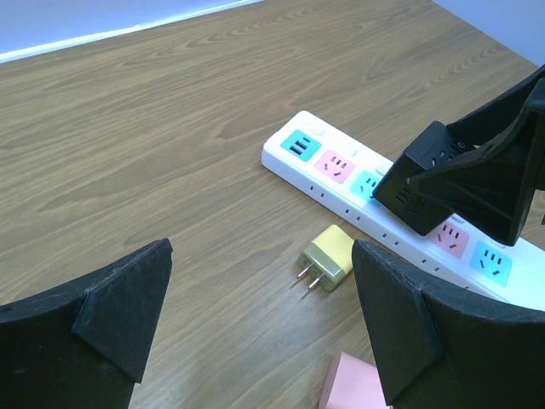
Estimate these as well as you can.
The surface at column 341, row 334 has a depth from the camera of 276mm.
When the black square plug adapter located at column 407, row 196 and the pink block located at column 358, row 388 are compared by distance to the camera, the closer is the pink block.
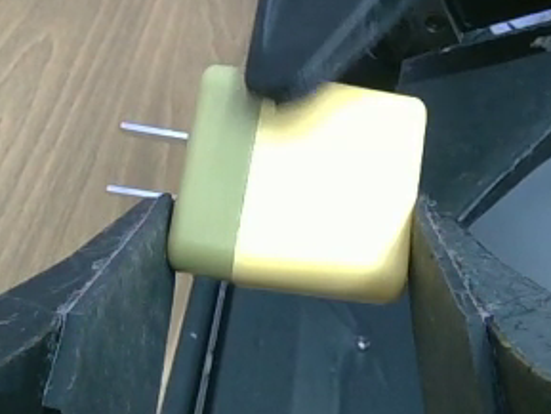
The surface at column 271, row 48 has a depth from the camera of 133mm.
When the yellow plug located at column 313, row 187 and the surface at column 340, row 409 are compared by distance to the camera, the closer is the yellow plug located at column 313, row 187.
